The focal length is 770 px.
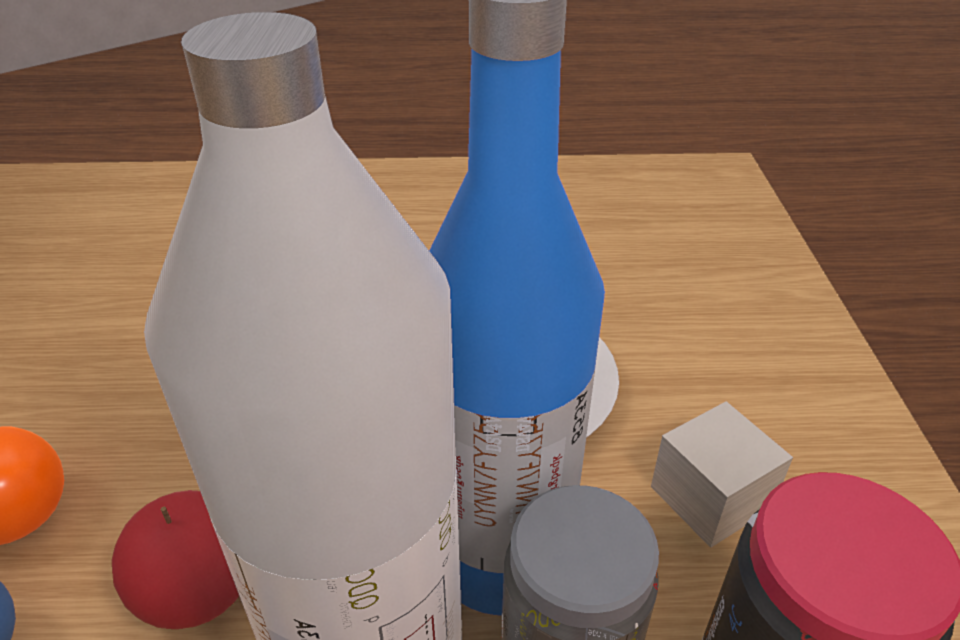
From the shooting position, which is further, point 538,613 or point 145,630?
point 145,630

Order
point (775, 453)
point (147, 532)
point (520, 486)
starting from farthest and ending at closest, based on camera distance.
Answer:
1. point (775, 453)
2. point (147, 532)
3. point (520, 486)

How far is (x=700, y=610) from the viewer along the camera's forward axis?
402mm

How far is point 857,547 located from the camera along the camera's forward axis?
284 mm

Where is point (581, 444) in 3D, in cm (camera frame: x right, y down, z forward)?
(4.5, 5.5, 34.3)

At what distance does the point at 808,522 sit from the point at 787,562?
22 mm

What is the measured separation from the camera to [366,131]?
7.435 ft

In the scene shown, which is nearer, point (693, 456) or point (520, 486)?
point (520, 486)

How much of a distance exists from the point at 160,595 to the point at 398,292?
0.241m

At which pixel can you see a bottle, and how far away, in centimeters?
(515, 292), 27.4 centimeters

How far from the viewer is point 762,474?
412mm

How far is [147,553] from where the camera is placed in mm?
361

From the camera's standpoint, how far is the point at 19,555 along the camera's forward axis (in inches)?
16.84

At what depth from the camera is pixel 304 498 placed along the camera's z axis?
218 millimetres

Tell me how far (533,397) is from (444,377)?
0.075 m

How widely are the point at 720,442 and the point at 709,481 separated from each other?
2.9 cm

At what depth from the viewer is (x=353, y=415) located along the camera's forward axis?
0.202m

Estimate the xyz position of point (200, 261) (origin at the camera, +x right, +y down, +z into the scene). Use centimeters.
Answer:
(-6.9, -1.4, 19.1)
